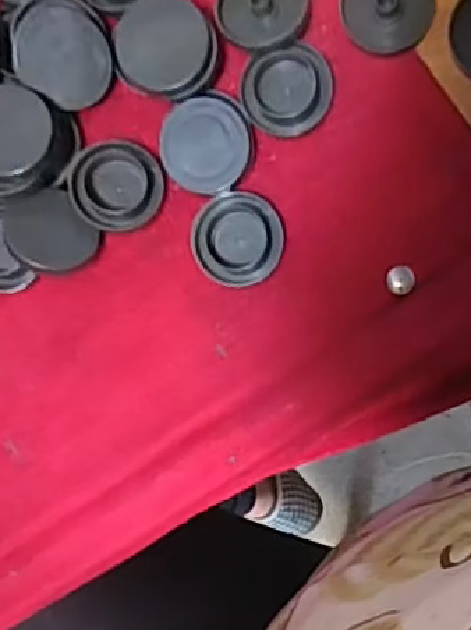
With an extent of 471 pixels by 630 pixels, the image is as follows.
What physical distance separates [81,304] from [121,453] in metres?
0.059

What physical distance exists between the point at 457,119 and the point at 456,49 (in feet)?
0.077

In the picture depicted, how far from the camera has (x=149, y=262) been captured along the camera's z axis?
315 mm

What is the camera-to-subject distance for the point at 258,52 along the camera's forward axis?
30.8 cm

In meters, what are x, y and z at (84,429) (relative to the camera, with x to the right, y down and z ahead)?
(-0.058, 0.046, 0.317)

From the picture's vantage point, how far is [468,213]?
28.8 centimetres

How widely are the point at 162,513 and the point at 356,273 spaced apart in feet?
0.392

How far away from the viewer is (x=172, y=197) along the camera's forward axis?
1.027 ft

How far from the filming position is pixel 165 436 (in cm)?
30.8

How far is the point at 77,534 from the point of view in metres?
0.317

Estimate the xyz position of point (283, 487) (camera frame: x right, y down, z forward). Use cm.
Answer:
(4.7, 17.0, 76.6)

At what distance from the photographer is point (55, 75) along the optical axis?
0.314 metres

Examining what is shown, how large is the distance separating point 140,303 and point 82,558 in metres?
0.104

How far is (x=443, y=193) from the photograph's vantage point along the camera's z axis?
11.48 inches

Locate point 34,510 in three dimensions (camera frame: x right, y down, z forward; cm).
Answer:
(-7.9, 7.9, 31.9)

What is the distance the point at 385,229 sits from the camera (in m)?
0.294

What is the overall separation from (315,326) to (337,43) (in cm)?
10.1
